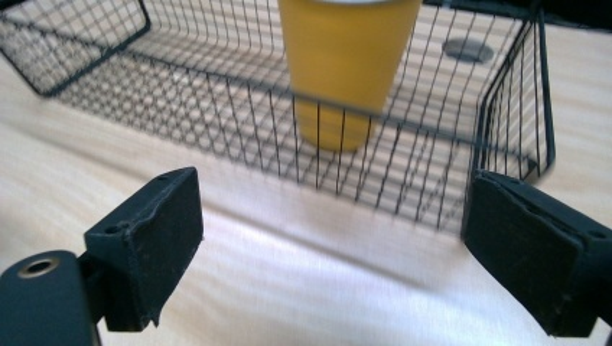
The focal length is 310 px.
1. In terms of distance from the camera, does the surface at [404, 166] exceed the surface at [192, 103]?
no
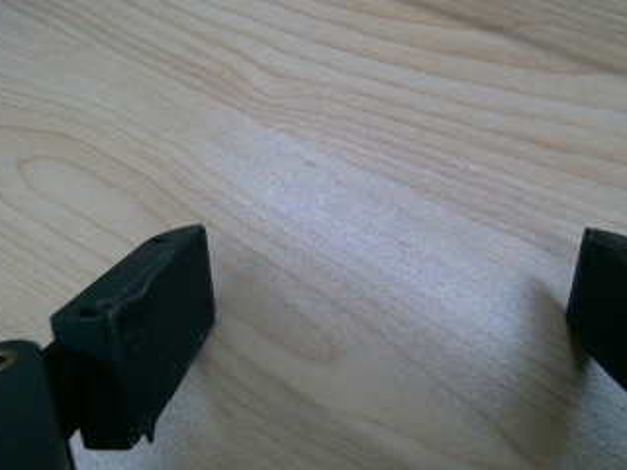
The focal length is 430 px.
2. In terms of distance from the camera, does the surface at [510, 361] exceed the surface at [482, 110]?
no
